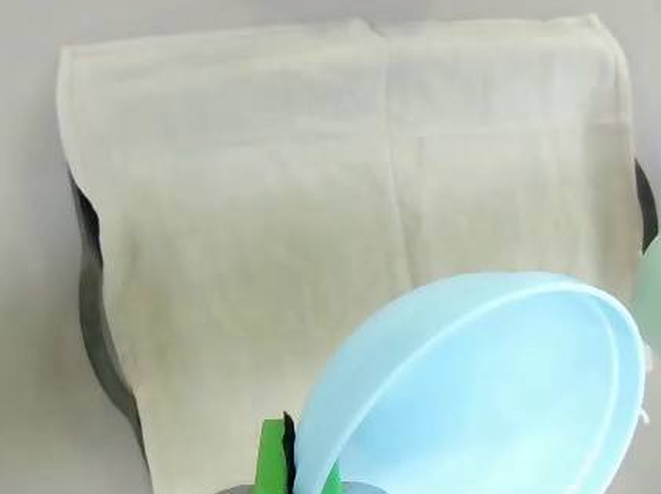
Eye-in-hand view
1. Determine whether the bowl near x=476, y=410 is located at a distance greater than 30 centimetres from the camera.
no
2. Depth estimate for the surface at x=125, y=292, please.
about 32.7 centimetres
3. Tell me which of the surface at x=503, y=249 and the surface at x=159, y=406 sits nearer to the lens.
the surface at x=159, y=406
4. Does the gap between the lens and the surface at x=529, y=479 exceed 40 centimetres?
no
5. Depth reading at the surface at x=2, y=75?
about 31.5 centimetres
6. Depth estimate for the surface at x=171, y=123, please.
about 32.6 centimetres
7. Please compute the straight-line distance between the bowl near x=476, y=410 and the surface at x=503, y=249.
about 24.6 centimetres
